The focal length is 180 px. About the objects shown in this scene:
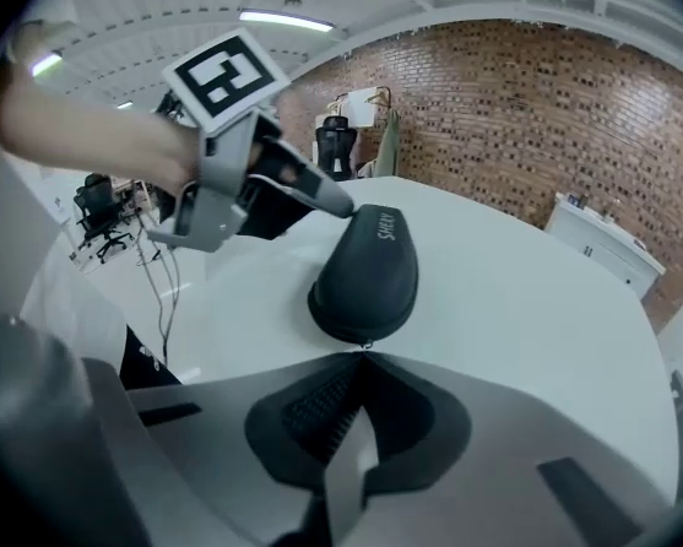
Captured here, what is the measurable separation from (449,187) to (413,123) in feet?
2.958

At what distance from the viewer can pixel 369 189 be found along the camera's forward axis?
18.42 inches

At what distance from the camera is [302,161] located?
0.131 meters

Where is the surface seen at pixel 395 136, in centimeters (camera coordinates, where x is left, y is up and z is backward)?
(-56.3, 149.8, -167.5)

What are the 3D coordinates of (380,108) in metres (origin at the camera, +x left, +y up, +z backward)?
(-0.402, 1.871, -1.627)

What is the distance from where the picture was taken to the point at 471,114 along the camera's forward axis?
3.856 ft

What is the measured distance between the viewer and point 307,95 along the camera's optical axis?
9.823 feet

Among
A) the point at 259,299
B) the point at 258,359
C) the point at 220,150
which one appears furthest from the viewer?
the point at 259,299

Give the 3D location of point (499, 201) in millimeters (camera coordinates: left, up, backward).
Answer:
(-1529, 692, -1354)

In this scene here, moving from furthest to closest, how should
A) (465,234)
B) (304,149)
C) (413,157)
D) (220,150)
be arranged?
(304,149) → (413,157) → (465,234) → (220,150)

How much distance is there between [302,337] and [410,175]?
250.7 cm

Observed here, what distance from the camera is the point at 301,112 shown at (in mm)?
3404

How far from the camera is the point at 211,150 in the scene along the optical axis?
9.7 cm

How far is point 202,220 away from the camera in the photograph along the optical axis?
0.376ft

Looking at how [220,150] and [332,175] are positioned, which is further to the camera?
[332,175]

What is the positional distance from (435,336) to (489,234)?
0.872 ft

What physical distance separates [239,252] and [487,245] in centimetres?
39.2

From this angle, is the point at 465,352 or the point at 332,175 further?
the point at 332,175

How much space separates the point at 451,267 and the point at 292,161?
0.206 meters

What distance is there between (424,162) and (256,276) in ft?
7.733

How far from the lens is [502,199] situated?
1.326 metres

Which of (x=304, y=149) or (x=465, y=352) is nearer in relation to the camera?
(x=465, y=352)

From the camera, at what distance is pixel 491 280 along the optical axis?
18.1cm
